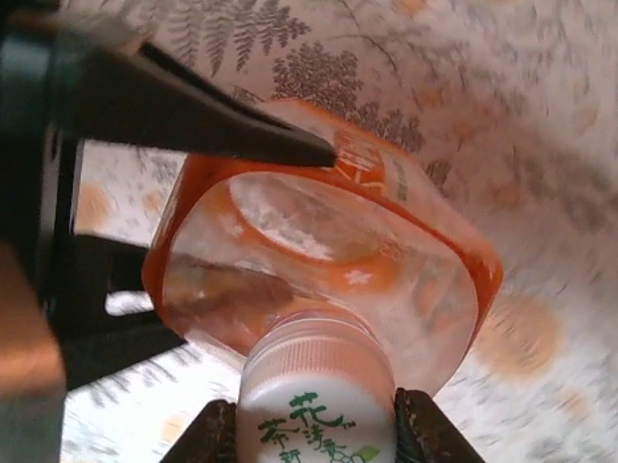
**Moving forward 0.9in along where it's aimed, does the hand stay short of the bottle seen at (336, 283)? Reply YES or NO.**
YES.

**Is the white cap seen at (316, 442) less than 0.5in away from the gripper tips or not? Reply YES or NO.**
NO.

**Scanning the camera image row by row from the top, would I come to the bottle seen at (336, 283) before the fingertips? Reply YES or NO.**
YES.

